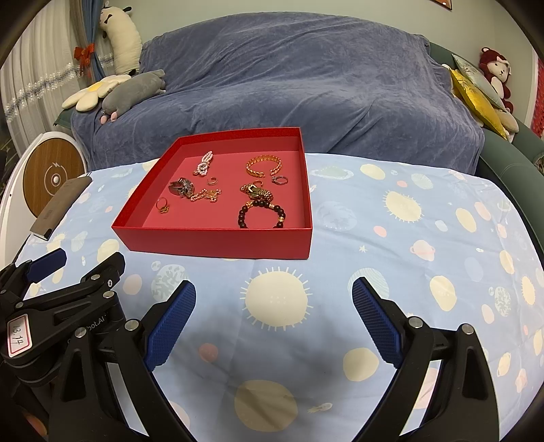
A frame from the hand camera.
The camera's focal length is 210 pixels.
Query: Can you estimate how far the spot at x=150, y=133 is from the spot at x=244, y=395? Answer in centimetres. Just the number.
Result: 98.2
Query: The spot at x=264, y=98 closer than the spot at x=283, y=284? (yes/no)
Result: No
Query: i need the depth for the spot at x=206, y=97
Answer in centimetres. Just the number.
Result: 78.0
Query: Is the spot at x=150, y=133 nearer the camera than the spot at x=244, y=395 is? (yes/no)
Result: No
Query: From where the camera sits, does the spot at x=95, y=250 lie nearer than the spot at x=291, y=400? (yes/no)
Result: No
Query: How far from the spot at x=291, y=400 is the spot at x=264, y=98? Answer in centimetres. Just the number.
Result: 83.8
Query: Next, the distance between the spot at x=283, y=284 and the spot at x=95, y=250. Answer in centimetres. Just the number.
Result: 29.1
